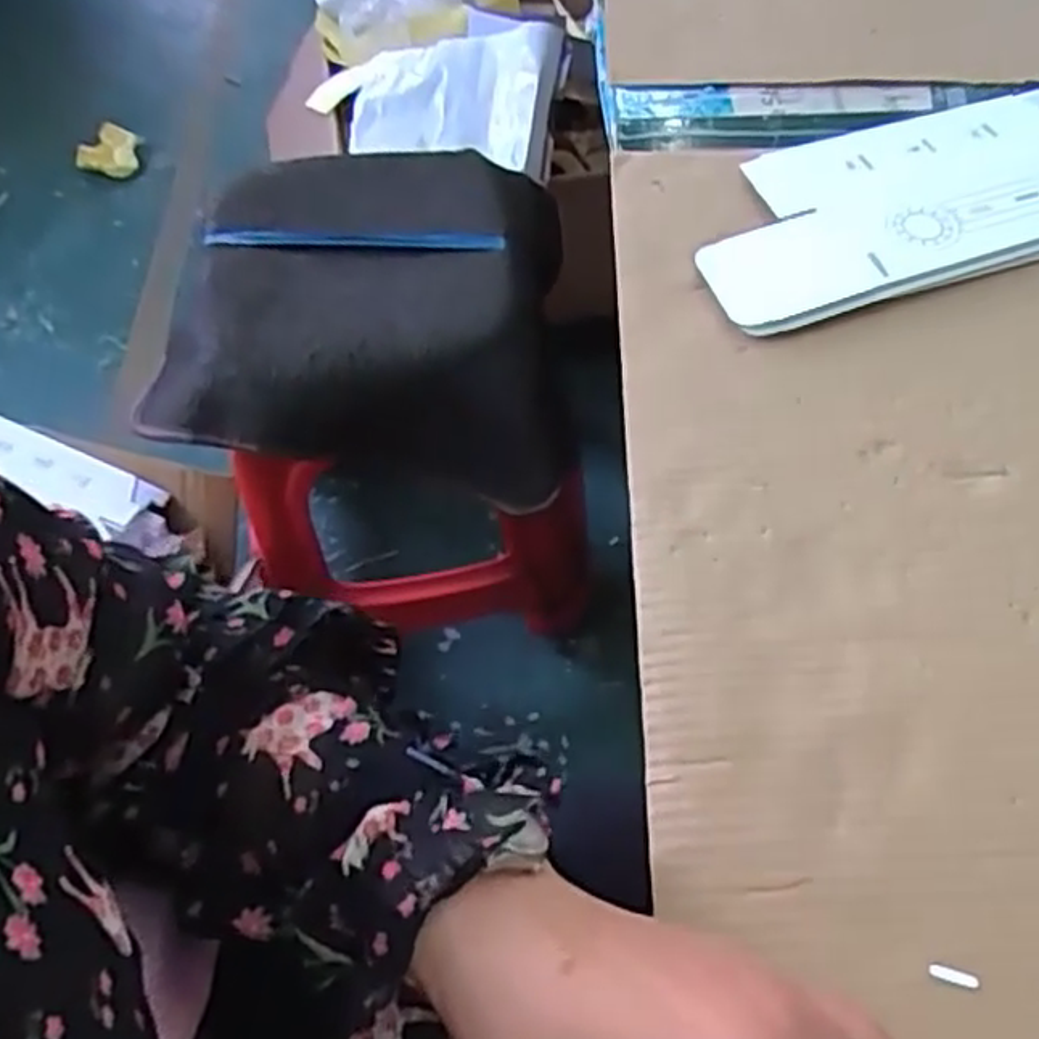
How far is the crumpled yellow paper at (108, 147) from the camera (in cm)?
164.9
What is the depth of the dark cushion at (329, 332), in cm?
92.7
